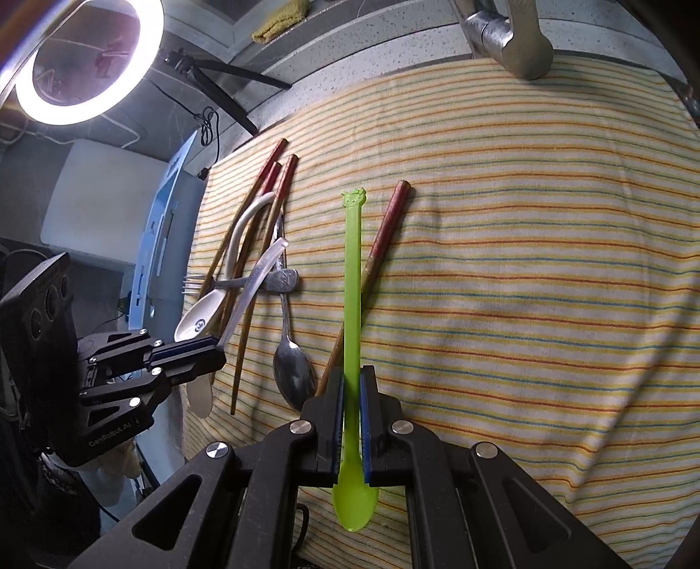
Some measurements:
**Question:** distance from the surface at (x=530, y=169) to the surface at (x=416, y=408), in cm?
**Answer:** ~13.6 centimeters

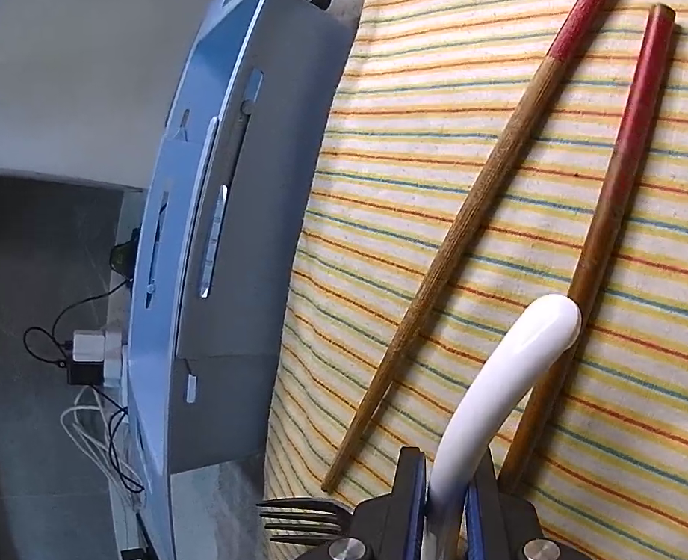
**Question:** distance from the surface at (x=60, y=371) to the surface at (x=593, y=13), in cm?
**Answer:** ~89.1 centimeters

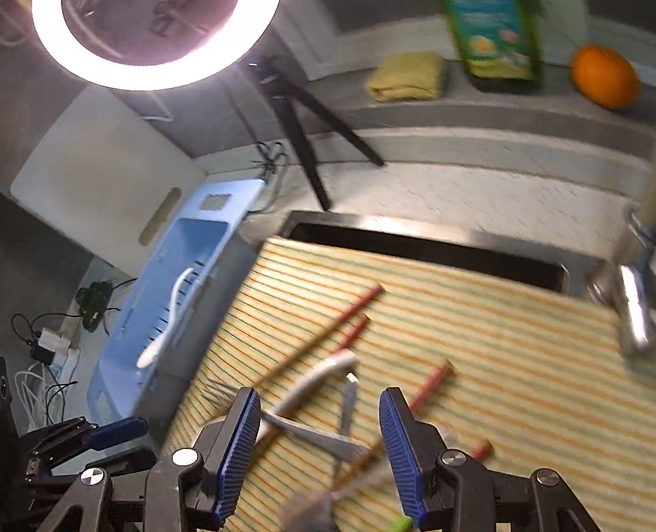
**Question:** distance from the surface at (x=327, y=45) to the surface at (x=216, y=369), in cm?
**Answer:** ~48.3 centimeters

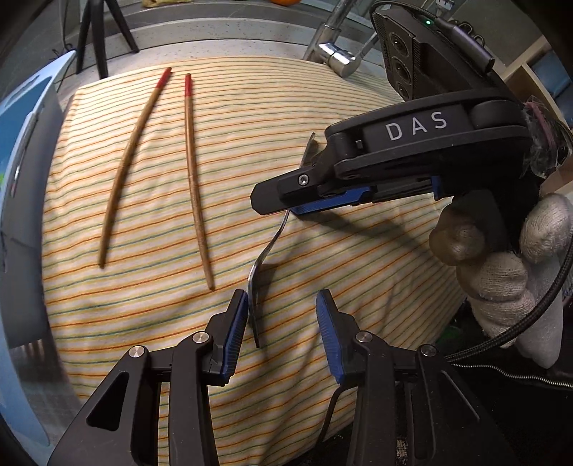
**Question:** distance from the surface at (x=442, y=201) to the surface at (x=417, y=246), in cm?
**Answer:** ~11.1 centimeters

